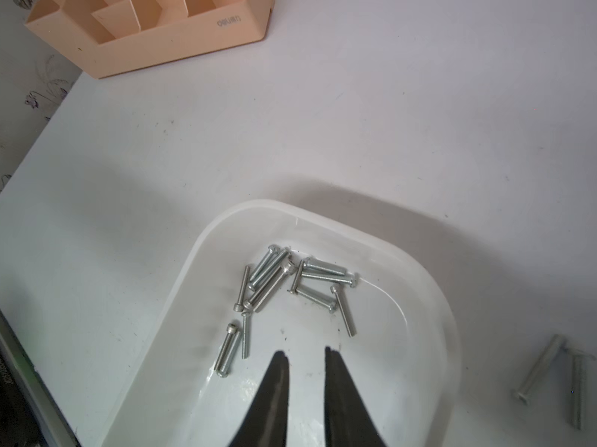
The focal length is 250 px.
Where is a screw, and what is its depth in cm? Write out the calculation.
Position in the image: (549, 354)
Edges: (519, 400), (558, 334)
Span in the image = √((558 − 519)² + (400 − 334)²) = 77 px
True span ≈ 4.2 cm
Distance from the camera = focal length × true span ÷ span in the image = 250 × 4.2 ÷ 77 = 13.6 cm
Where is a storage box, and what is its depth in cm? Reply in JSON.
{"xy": [113, 36], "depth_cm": 37.7}
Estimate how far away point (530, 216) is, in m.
0.167
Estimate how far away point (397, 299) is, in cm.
17.7
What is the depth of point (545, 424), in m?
0.136
